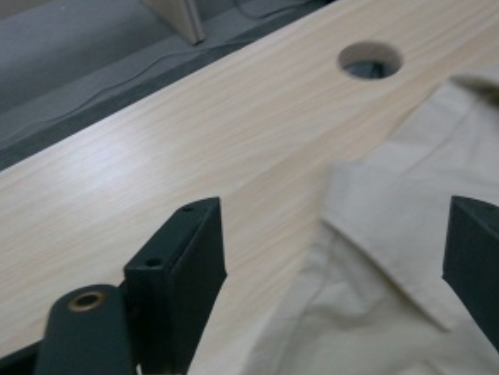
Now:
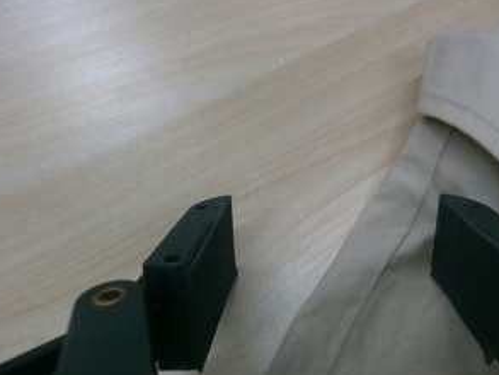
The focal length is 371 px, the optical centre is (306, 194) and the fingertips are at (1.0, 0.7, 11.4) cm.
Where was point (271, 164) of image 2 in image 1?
[234, 256]
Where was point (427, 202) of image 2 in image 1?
[330, 270]
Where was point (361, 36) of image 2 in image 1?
[292, 160]
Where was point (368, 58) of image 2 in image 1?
[296, 175]
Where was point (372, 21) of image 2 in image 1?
[298, 148]
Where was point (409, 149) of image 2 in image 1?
[317, 238]
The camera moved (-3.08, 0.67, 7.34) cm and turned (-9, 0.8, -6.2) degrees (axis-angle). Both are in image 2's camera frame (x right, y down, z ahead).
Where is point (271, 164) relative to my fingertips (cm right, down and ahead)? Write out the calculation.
In image 1: (234, 256)
Lens distortion: small
Corrected for the turn = (234, 256) rotated by (9, -0.8, 6.2) degrees = (226, 189)
Parallax in x = 226 - 271 = -45 px
Pixels from centre = 226 - 306 = -80 px
Depth = (focal length * move right - pixels from centre * move ahead) / parallax = (371 * (-3.08) - (-80) * 7.34) / (-45) = (-1142.68 - (-587.2)) / (-45) = -555.48 / (-45) = 12.3 cm
Right of the camera = (x - centre x) * depth / focal length = (271 - 306) * 12.3 / 371 = -1.2 cm
Down from the camera = (y - centre y) * depth / focal length = (164 - 194) * 12.3 / 371 = -1.0 cm
From the fingertips = (right, down, depth) - fingertips = (-1.2, -1.0, 12.3) - (1.0, 0.7, 11.4) = (-2.2, -1.7, 0.9) cm
Between the fingers? maybe
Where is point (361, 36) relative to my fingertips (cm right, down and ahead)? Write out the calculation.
In image 1: (292, 160)
Lens distortion: small
Corrected for the turn = (292, 160) rotated by (9, -0.8, 6.2) degrees = (293, 98)
Parallax in x = 293 - 361 = -68 px
Pixels from centre = 293 - 306 = -13 px
Depth = (focal length * move right - pixels from centre * move ahead) / parallax = (371 * (-3.08) - (-13) * 7.34) / (-68) = (-1142.68 - (-95.42)) / (-68) = -1047.26 / (-68) = 15.4 cm
Right of the camera = (x - centre x) * depth / focal length = (361 - 306) * 15.4 / 371 = 2.3 cm
Down from the camera = (y - centre y) * depth / focal length = (36 - 194) * 15.4 / 371 = -6.6 cm
From the fingertips = (right, down, depth) - fingertips = (2.3, -6.6, 15.4) - (1.0, 0.7, 11.4) = (1.3, -7.3, 4.0) cm
Between the fingers? no
